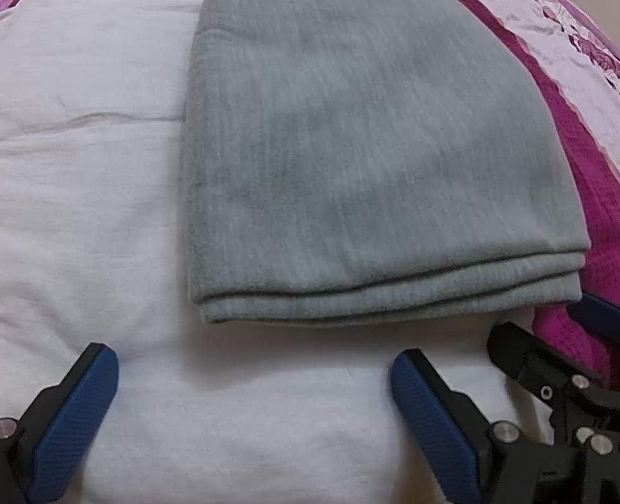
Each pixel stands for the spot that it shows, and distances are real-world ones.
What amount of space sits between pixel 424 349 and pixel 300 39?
4.80 inches

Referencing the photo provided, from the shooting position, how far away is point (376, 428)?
9.7 cm

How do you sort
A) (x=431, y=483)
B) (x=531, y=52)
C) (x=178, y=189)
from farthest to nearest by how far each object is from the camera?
(x=531, y=52), (x=178, y=189), (x=431, y=483)

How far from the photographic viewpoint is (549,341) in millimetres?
137

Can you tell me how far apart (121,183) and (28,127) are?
59 mm

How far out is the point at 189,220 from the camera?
9.4 cm

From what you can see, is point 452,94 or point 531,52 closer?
point 452,94

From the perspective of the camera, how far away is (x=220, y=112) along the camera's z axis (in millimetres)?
106

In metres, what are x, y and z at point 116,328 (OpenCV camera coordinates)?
(-0.053, 0.022, 0.094)

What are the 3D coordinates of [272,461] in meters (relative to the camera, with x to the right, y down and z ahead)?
(-0.008, 0.054, 0.087)

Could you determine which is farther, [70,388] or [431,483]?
[431,483]

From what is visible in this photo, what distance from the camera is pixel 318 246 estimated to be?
100 millimetres

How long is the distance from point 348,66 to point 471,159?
0.058 metres

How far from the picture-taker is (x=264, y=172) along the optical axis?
10.3cm

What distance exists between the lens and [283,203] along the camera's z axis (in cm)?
10.2

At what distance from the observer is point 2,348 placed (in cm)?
8.1

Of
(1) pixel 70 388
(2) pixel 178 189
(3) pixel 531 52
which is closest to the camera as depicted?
(1) pixel 70 388

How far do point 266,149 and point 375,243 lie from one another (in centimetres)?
4.0

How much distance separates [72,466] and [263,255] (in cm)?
7.1

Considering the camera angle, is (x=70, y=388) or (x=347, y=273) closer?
(x=70, y=388)

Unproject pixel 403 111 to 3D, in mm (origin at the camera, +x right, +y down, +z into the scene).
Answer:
(35, -50, 128)

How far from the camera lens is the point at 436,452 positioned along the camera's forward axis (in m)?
0.081

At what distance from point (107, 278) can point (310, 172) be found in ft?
0.221
